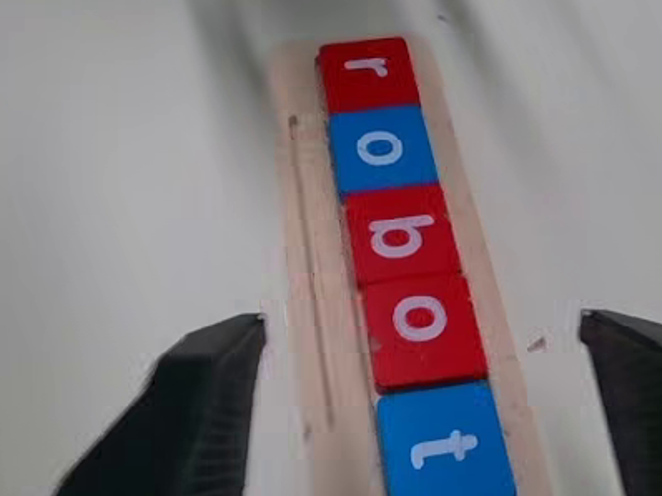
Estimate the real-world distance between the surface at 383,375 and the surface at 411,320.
That's roughly 0.7 in.
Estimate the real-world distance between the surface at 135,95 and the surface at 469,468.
That's roughly 6.5 in.
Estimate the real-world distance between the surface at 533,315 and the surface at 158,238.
That's roughly 4.6 in.
